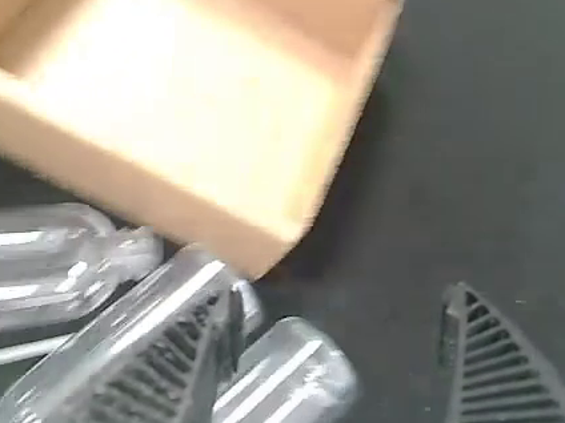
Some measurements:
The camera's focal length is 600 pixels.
Query: How far back from the lens is point (199, 88)?
A) 11.2 in
B) 5.5 in
C) 2.7 in
Result: A)
Query: I want to know how far point (355, 173) is from the camera.
A) 2.5 in
B) 5.4 in
C) 24.4 in
D) 11.5 in
Result: D)
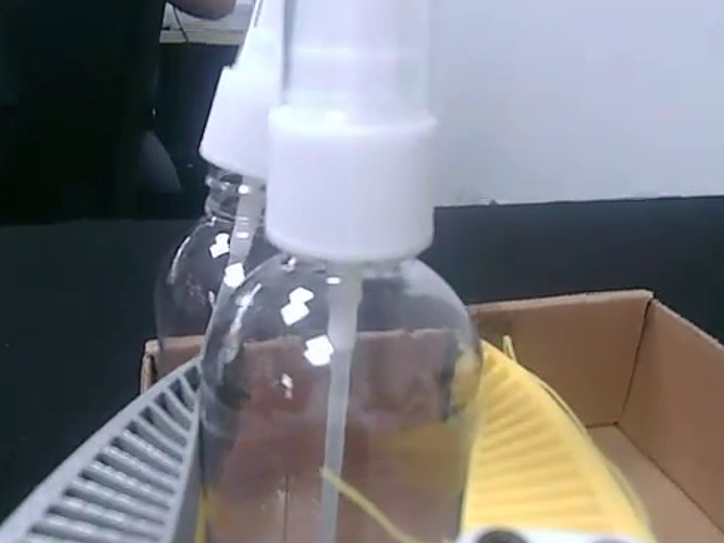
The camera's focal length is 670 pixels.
Query: How far back from the lens is point (490, 15)?
A) 76.6 in
B) 35.3 in
C) 24.0 in
D) 52.0 in
Result: D)
Query: I want to know how far point (686, 436) is from the camera.
A) 8.4 in
B) 1.8 in
C) 0.8 in
D) 3.9 in
Result: A)
